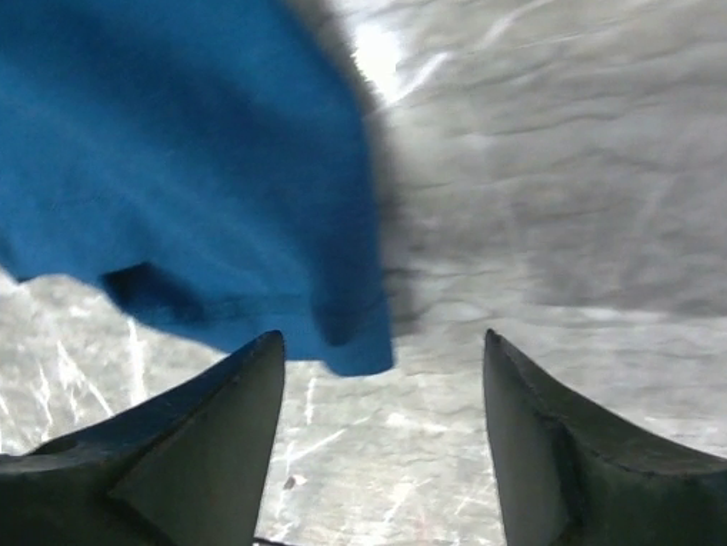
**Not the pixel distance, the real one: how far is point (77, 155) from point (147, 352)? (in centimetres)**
9.7

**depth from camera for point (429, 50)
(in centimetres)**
12.3

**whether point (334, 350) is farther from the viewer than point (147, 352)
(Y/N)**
N

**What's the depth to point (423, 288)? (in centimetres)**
16.8

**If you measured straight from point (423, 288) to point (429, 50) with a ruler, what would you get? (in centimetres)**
7.0

